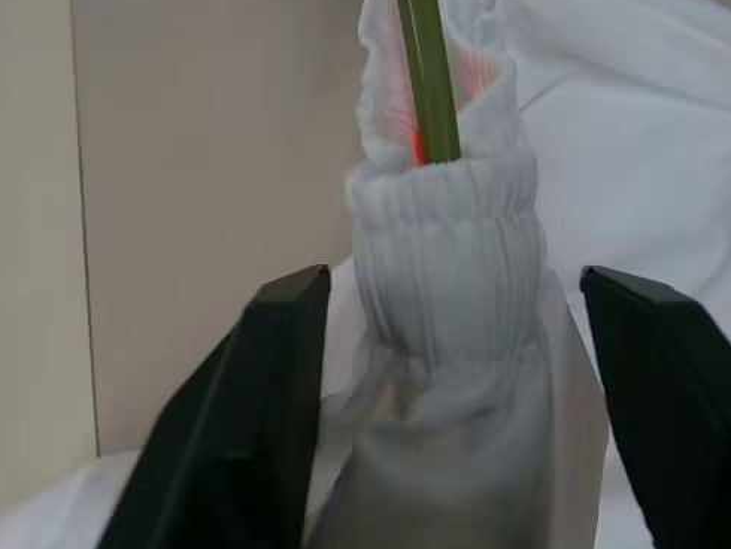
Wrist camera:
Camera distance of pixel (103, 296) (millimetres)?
275 mm.
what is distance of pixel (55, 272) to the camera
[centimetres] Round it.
29 cm.
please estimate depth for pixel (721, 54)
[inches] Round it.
9 in.
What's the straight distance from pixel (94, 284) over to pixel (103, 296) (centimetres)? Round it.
1 cm.
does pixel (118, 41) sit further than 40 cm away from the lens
Nope.
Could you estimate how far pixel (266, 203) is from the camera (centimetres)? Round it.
26 cm.
